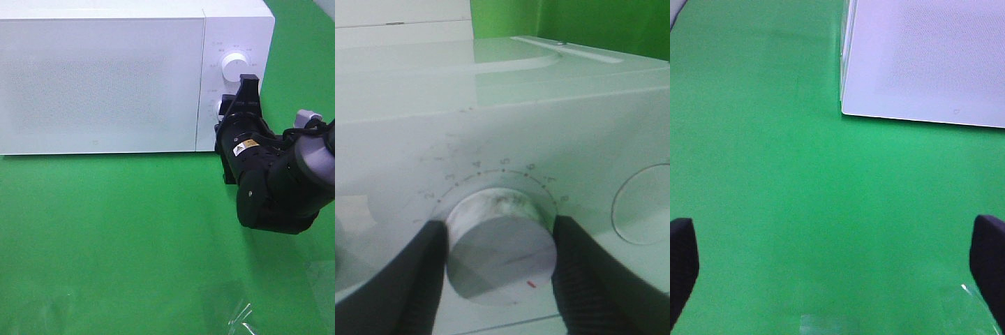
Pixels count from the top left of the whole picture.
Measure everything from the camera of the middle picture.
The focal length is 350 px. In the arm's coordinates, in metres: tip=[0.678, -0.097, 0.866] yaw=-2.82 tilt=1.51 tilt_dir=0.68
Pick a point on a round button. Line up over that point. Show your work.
Round button: pixel (653, 202)
Going straight down, the gripper lands at: (493, 245)
Error right in the picture ≈ -0.014 m (measured in the arm's xy plane; from this camera angle, the point appears right of the landing spot)
Error up in the picture ≈ 0.002 m
Picture right, in the arm's axes = (cos(yaw), sin(yaw)) = (cos(-2.82), sin(-2.82)) = (-0.949, -0.316)
Picture up, in the arm's axes = (-sin(yaw), cos(yaw)) = (0.316, -0.949)
Move = error right × picture right + error up × picture up = -0.014 × (-0.949, -0.316) + 0.002 × (0.316, -0.949) = (0.014, 0.003) m
Goal = tip + move = (0.678, -0.097) + (0.014, 0.003) = (0.692, -0.094) m
Distance to move = √(0.014² + 0.003²) = 0.014 m
Lined up to begin with (within 0.02 m)? 0.014 < 0.02, so yes
